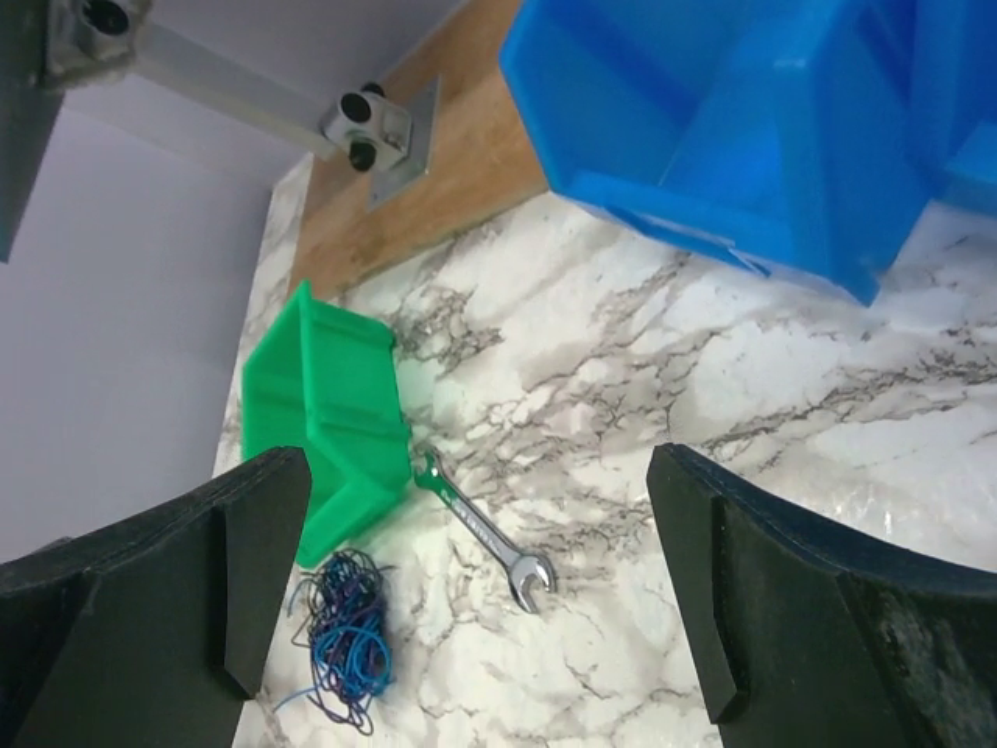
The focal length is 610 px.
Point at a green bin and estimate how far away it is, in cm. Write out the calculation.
Location: (320, 385)
Edges: (300, 288), (342, 542)
Size in pixels = √((342 - 300)² + (542 - 288)²) = 257 px
Actual size ≈ 19.1 cm
Distance = focal length · actual size / size in pixels = 610 · 19.1 / 257 = 45.3 cm
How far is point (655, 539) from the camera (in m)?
0.275
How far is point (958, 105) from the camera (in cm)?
15.9
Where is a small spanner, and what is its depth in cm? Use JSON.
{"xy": [524, 568], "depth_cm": 33.0}
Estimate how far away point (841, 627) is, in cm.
6.6
